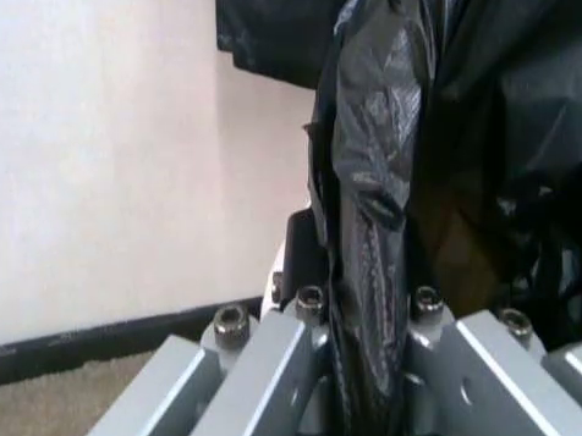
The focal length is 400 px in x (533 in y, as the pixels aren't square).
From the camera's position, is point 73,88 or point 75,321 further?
point 75,321

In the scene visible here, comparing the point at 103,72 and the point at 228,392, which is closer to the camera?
the point at 228,392

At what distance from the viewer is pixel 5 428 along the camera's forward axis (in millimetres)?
492

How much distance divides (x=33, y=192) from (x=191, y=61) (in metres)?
0.19

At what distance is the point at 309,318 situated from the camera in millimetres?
95

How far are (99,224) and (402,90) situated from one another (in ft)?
1.40

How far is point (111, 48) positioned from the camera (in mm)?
356

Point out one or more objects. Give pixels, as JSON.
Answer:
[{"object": "glossy film", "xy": [371, 275]}]

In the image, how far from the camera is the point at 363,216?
0.312 ft

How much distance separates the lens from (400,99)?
97 millimetres

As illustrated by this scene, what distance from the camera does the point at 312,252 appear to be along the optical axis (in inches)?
4.32

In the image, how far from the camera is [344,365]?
9.1 centimetres

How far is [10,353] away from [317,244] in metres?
0.54

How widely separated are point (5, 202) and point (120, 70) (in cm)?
16.0

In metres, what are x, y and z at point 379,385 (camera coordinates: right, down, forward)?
(0.020, 0.028, 0.087)

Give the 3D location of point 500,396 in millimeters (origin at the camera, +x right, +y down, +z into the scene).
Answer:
(38, 24, 69)

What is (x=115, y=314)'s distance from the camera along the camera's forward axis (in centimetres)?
52.7

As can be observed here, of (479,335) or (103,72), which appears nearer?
(479,335)
